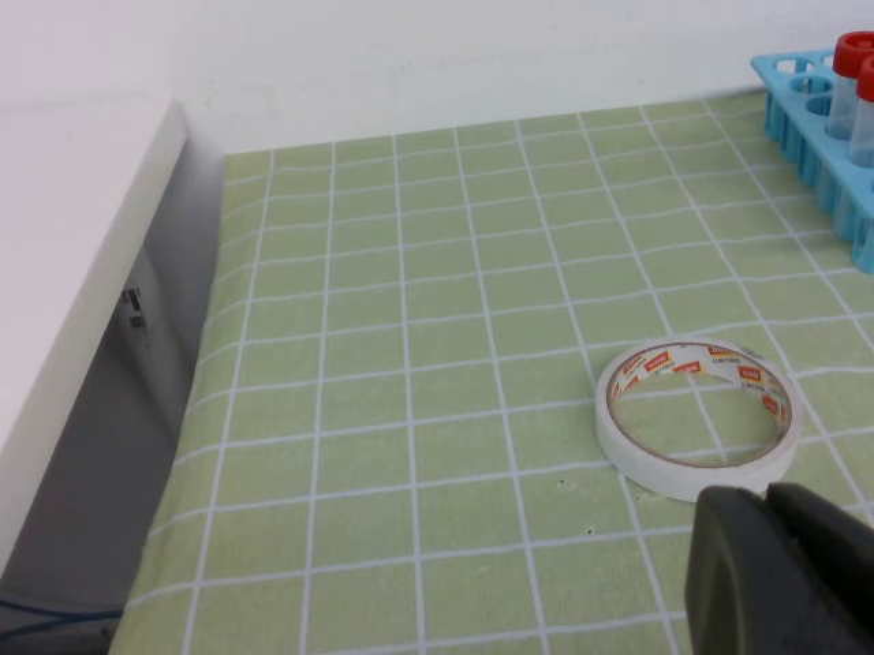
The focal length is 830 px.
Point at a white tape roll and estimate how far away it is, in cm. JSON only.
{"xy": [675, 478], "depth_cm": 37.6}
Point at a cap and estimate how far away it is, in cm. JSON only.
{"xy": [848, 57], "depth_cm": 49.3}
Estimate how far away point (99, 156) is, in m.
0.59
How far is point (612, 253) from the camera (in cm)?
54.2
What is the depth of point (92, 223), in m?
0.52
